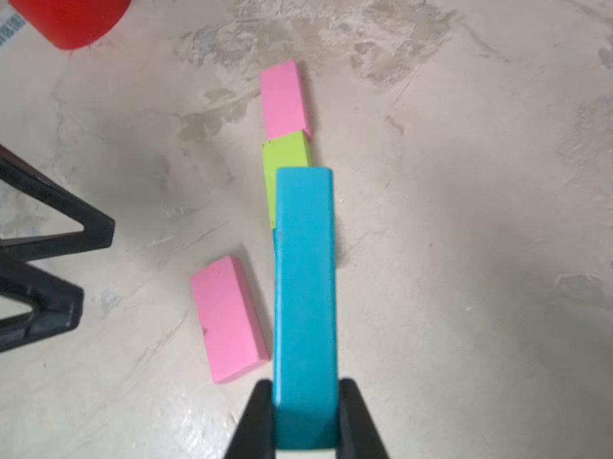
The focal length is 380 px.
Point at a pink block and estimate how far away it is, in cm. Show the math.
Position in the image: (233, 339)
Edges: (211, 264), (243, 374)
Apparent size = sqrt((243 - 211)**2 + (374 - 264)**2) = 115 px
Physical size ~ 6.1 cm
Depth = focal length * physical size / apparent size = 380 * 6.1 / 115 = 20.2 cm
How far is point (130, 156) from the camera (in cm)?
30.4
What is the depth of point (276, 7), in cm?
33.0
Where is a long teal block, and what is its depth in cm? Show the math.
Position in the image: (304, 343)
Edges: (275, 308), (335, 308)
Apparent size = 335 - 275 = 60 px
Physical size ~ 1.5 cm
Depth = focal length * physical size / apparent size = 380 * 1.5 / 60 = 9.5 cm
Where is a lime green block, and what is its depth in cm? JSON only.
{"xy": [286, 151], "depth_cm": 24.4}
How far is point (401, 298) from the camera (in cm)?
20.2
